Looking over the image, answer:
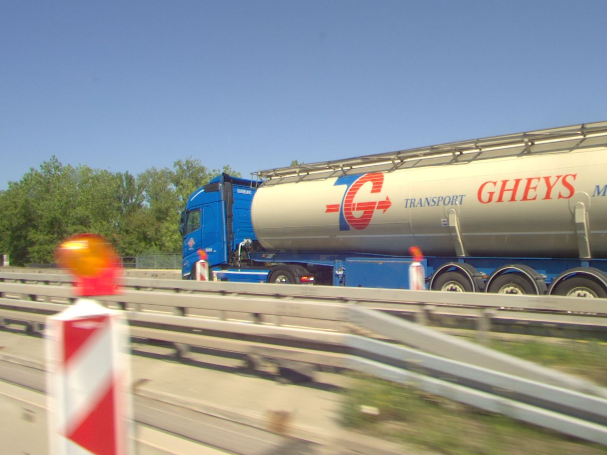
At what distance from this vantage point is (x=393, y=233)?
437 inches

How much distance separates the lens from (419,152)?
10.6 meters

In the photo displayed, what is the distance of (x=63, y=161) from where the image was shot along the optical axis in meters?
59.2

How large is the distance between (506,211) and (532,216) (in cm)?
50

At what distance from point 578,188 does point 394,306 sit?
425 cm

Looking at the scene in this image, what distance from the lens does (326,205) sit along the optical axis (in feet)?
40.6

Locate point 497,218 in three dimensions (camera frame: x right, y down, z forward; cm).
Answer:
(398, -18, 913)

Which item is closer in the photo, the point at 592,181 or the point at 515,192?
the point at 592,181

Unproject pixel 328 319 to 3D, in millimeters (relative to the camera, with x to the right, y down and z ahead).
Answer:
(260, 891, 4636)

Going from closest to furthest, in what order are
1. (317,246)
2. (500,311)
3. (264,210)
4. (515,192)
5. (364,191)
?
(500,311), (515,192), (364,191), (317,246), (264,210)

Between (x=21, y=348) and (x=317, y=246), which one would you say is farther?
(x=317, y=246)

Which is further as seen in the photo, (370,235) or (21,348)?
(370,235)

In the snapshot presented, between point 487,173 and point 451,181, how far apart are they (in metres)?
0.81

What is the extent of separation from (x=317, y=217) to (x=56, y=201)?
54.6 meters

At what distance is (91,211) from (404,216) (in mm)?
53742

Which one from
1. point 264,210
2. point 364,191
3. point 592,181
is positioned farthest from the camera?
point 264,210

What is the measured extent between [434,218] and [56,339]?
24.4 feet

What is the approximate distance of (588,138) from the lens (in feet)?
27.5

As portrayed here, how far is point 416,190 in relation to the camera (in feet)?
34.3

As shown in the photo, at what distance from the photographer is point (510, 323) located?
571 centimetres

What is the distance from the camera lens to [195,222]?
16.6 meters

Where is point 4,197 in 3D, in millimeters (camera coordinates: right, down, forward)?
(-32811, -3102, 56379)

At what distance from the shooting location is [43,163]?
2287 inches
